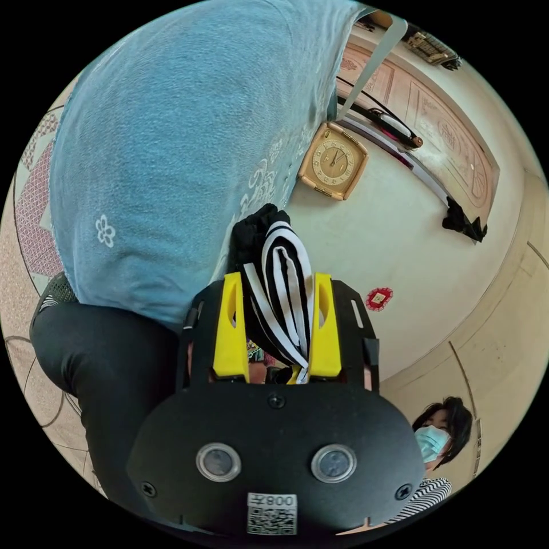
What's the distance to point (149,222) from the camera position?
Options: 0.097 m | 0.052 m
0.097 m
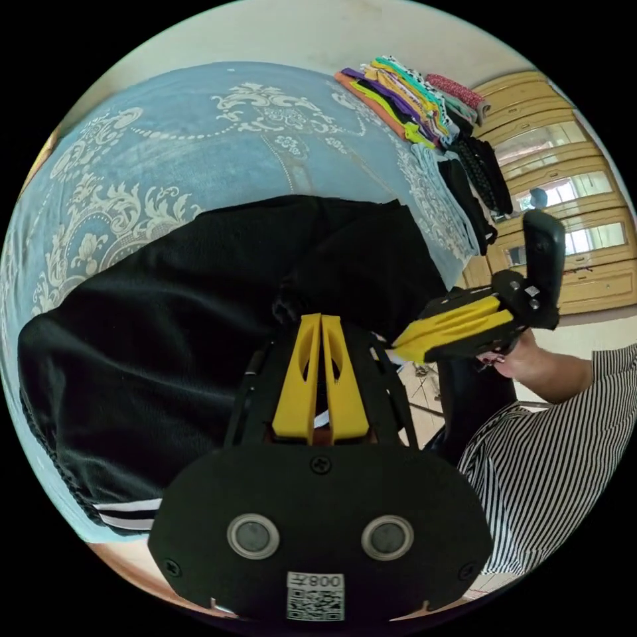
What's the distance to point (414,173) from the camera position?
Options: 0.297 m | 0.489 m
0.489 m
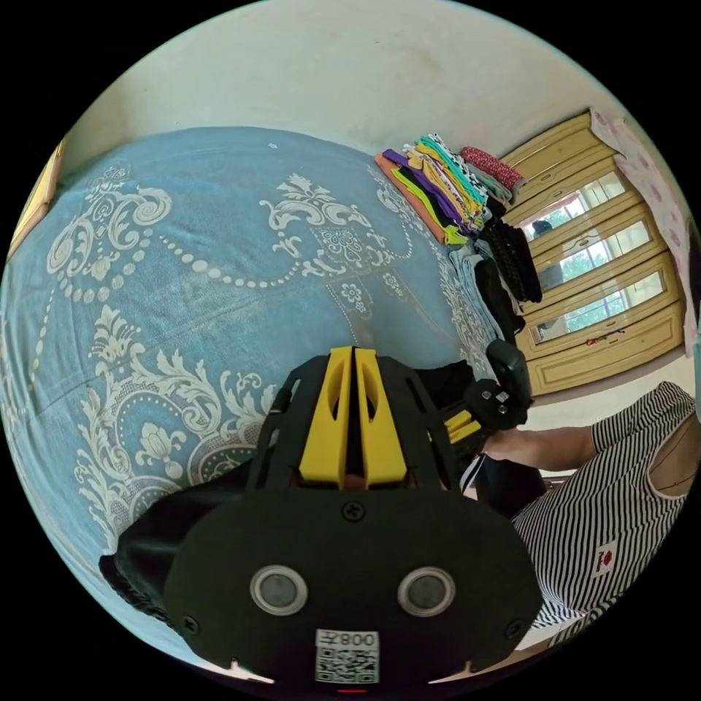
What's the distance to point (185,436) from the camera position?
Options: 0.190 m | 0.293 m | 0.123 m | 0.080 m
0.190 m
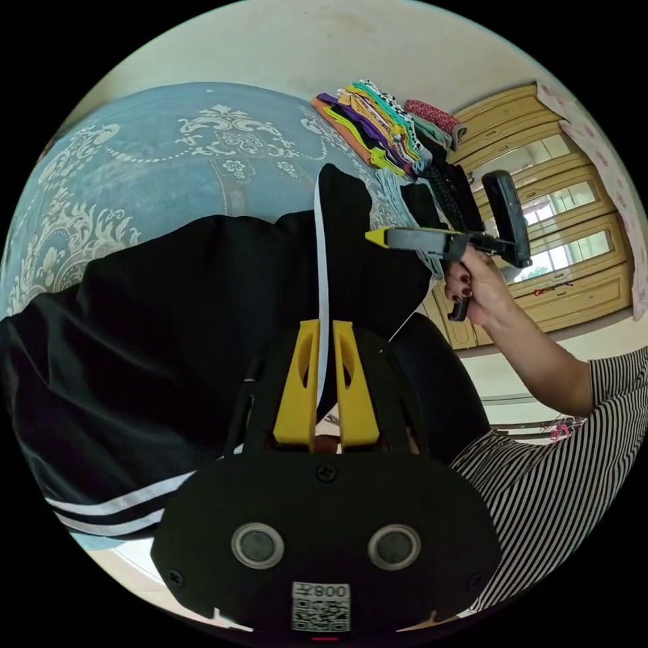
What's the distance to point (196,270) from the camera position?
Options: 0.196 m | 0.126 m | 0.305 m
0.196 m
